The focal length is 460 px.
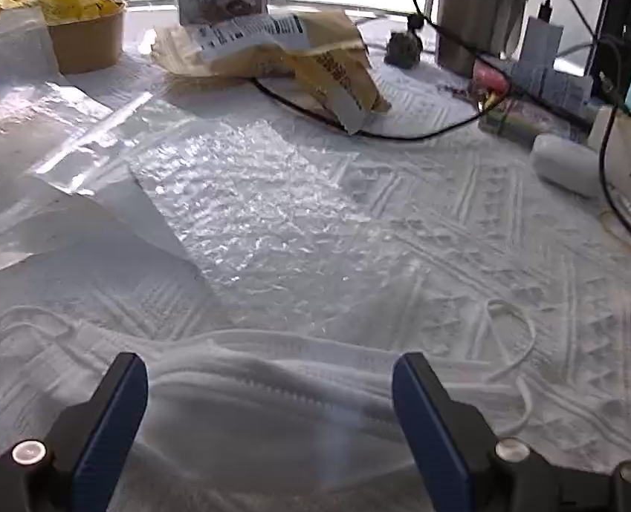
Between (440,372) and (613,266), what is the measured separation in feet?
0.468

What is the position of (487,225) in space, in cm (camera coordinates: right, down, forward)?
(9.5, -1.6, 23.9)

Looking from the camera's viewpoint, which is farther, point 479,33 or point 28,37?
point 479,33

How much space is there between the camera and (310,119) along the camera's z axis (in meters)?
0.316

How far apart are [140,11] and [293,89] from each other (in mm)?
1888

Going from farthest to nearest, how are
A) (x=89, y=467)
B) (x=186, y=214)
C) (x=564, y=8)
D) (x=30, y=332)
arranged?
(x=564, y=8), (x=186, y=214), (x=30, y=332), (x=89, y=467)

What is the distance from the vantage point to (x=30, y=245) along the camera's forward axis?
190mm

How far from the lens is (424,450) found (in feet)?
0.305

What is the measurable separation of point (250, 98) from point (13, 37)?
19.1cm

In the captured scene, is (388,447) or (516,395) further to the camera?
(516,395)

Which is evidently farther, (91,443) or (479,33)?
(479,33)

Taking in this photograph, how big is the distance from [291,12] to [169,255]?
0.291 m

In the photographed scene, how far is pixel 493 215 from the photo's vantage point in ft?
0.814

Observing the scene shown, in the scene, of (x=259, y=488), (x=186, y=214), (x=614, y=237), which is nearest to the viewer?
(x=259, y=488)

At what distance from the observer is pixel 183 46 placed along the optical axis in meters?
0.366

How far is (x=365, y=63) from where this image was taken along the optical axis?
33.9 centimetres

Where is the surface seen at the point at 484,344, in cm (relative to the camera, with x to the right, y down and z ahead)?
(6.9, 3.6, 17.5)

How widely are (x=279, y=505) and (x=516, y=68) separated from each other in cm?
43.1

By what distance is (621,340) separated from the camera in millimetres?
180

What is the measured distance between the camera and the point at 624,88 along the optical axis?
318 mm

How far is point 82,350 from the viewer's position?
15.1 centimetres

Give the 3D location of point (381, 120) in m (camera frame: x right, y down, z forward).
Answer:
(0.050, -0.100, 0.328)

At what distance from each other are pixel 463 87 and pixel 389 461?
0.392 meters
